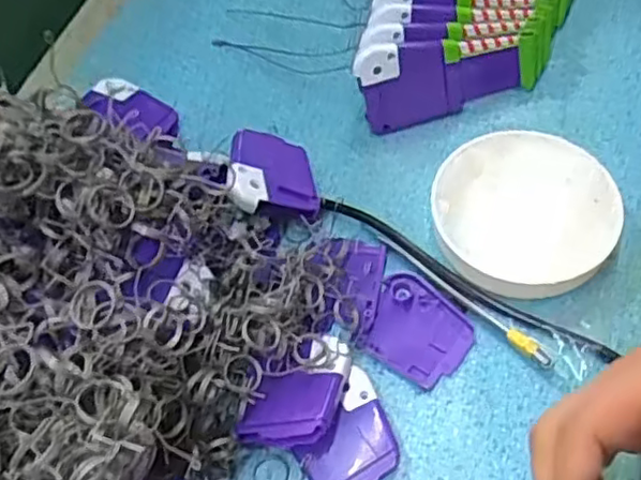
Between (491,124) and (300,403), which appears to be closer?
(300,403)

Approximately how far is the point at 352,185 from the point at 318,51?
0.11 metres

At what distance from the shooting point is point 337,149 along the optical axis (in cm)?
45.4

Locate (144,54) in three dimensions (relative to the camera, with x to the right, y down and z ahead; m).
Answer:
(-0.119, -0.127, 0.519)

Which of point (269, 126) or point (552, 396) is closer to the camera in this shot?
point (552, 396)

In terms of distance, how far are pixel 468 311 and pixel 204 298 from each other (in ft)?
0.47

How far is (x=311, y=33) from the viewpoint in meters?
0.50

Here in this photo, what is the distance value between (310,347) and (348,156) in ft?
0.49

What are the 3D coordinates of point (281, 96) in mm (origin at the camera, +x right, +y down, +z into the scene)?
(-24, -94, 483)

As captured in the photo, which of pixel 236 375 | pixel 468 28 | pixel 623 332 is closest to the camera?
pixel 236 375

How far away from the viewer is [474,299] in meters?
0.37

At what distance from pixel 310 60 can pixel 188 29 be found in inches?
3.94

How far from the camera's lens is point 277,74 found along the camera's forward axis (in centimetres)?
49.0

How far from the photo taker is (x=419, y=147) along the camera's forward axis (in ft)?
1.47

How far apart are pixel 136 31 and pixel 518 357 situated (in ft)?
1.20

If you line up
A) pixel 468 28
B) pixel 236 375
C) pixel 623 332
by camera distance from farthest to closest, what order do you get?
pixel 468 28 > pixel 623 332 > pixel 236 375

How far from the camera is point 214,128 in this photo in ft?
1.55

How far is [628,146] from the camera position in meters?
0.43

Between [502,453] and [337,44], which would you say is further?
[337,44]

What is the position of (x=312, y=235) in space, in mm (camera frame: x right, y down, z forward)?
(-3, -2, 418)

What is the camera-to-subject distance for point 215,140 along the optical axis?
467mm

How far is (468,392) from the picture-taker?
347 millimetres

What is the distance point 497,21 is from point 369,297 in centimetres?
20.6
